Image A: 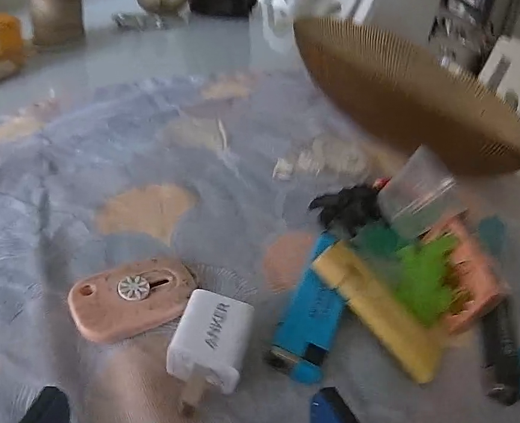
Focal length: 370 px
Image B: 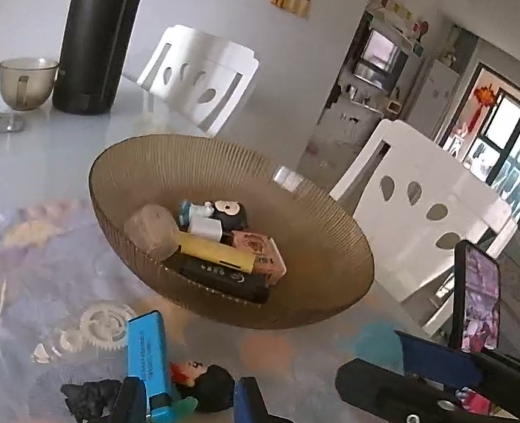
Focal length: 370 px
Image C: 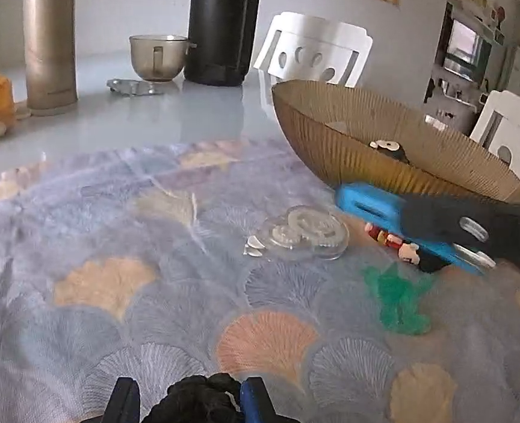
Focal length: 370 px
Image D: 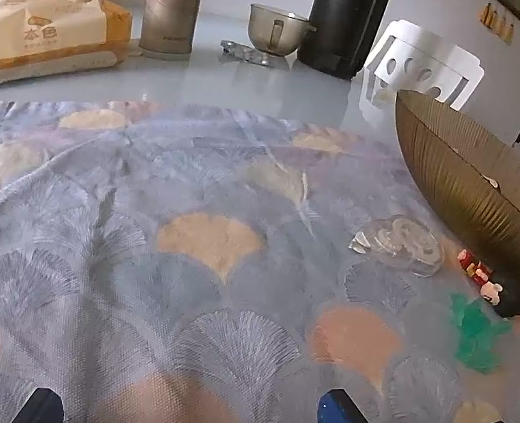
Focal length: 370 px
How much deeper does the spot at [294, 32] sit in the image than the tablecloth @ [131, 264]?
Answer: 416 millimetres
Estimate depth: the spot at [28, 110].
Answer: 250 millimetres
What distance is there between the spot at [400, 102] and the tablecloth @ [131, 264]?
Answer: 248 millimetres
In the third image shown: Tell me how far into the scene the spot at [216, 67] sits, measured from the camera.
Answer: 609 millimetres
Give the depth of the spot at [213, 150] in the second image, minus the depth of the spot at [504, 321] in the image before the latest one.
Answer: 195 millimetres
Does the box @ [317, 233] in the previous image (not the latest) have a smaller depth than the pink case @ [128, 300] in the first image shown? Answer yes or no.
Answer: no
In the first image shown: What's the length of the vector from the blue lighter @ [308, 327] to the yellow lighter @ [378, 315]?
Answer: 34 millimetres
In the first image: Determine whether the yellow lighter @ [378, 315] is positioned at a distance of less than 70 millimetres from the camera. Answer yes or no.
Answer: no
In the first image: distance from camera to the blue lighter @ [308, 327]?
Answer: 148 millimetres
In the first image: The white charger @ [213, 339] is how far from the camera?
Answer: 120 millimetres
